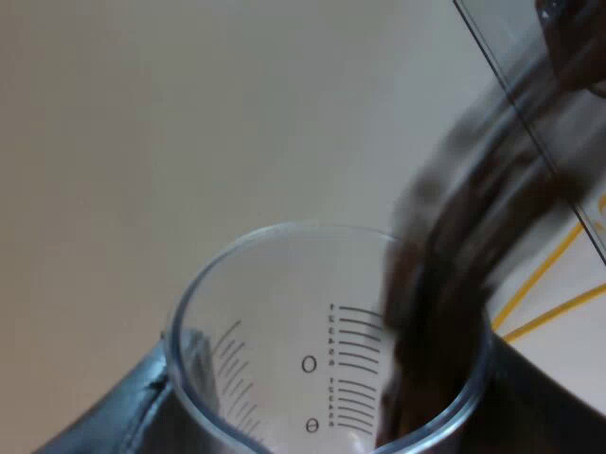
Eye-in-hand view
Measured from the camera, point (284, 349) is 131 millimetres away.
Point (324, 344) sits 132 millimetres from the camera.
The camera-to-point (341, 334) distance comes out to 129 millimetres.
